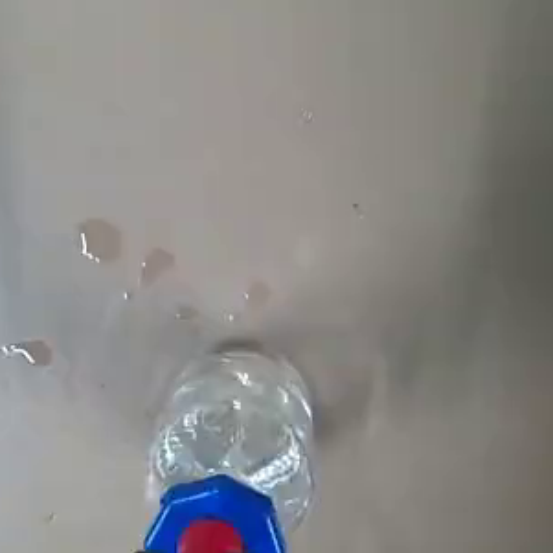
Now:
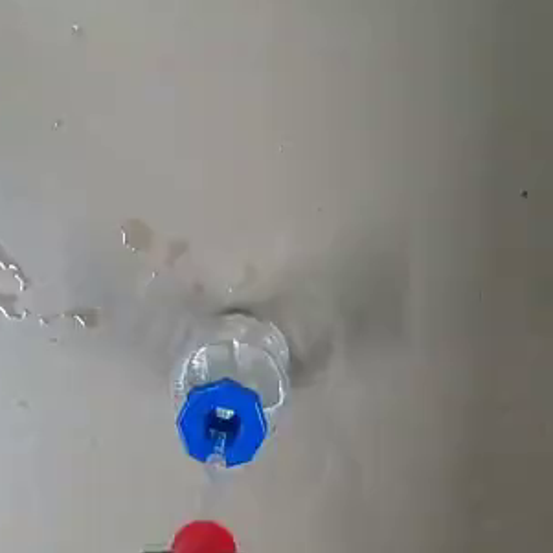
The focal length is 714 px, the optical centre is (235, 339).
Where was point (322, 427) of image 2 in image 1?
[353, 499]
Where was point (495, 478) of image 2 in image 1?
out of view
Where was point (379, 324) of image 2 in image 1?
[433, 364]
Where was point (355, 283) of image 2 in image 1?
[402, 309]
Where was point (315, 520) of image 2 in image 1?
out of view
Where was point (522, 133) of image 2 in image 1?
out of view
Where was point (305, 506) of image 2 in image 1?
out of view
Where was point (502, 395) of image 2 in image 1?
out of view
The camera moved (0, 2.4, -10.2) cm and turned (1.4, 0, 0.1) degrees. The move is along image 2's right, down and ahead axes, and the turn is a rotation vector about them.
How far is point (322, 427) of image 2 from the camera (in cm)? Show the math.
In image 1: (353, 499)
Lens distortion: small
Without the rotation = (353, 499) rotated by (-1.4, 0, -0.1) degrees = (354, 517)
Parallax in y = 517 − 427 = 90 px
Pixels from centre = 517 − 339 = 178 px
Depth = (focal length × move down − pixels from centre × move ahead) / parallax = (714 × 2.4 − 178 × (-10.2)) / 90 = (1713.6 − (-1815.6)) / 90 = 3529.2 / 90 = 39.2 cm
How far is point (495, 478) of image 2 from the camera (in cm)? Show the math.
In image 1: out of view, so can't triangulate
Estimated depth ≈ 38.9 cm
